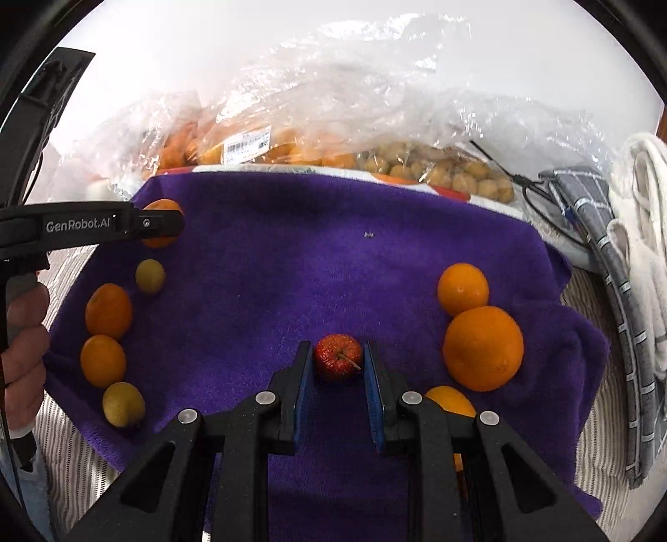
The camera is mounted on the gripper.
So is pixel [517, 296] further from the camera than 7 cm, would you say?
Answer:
yes
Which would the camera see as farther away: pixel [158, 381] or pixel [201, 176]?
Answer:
Pixel [201, 176] is the more distant one.
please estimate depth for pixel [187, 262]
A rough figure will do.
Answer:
Estimated at 16 cm.
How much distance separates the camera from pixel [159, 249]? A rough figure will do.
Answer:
About 17 cm from the camera.
